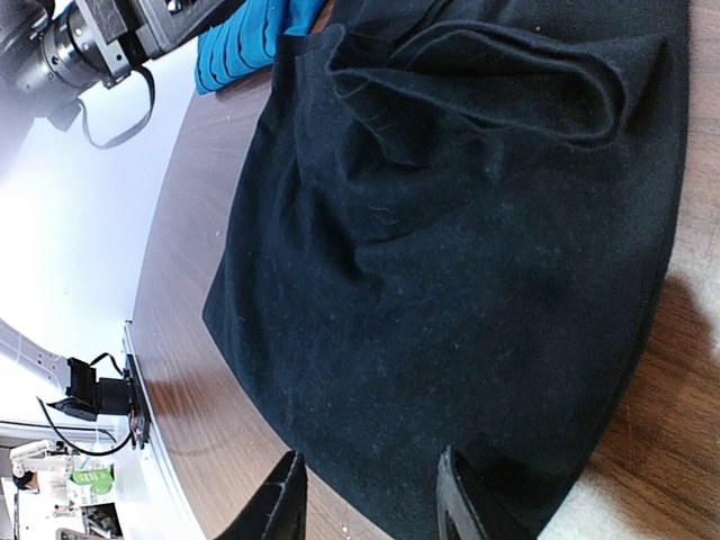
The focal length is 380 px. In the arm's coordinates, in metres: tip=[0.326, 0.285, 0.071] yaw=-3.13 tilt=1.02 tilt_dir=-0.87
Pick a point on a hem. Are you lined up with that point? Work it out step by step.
Hem: pixel (638, 348)
Spot straight below the gripper: (480, 442)
Offset right in the picture: about 0.061 m
Offset up in the picture: about 0.028 m
Picture right, in the arm's axes = (cos(yaw), sin(yaw)) = (cos(-3.13), sin(-3.13)) = (-1.000, -0.012)
Picture up, in the arm's axes = (-sin(yaw), cos(yaw)) = (0.012, -1.000)
Move = offset right * picture right + offset up * picture up = 0.061 * (-1.000, -0.012) + 0.028 * (0.012, -1.000) = (-0.061, -0.029) m
Goal = tip + move = (0.326, 0.285) + (-0.061, -0.029) = (0.265, 0.256) m
Distance to move = sqrt((-0.061)^2 + (-0.029)^2) = 0.068 m
Lined up (within 0.02 m)? 0.068 >= 0.02, so no
